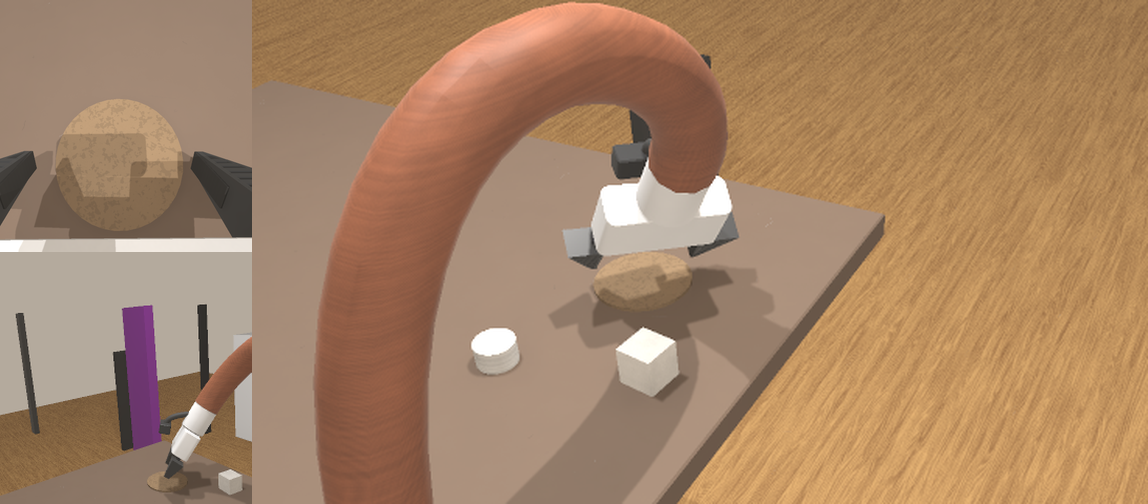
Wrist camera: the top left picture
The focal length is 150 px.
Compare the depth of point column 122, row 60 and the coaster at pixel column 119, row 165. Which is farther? point column 122, row 60
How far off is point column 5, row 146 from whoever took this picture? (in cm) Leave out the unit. 13.5
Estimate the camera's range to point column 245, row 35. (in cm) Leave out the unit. 14.1
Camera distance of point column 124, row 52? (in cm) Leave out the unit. 14.6
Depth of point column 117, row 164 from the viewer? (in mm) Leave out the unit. 121
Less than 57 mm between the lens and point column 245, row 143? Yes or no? No.
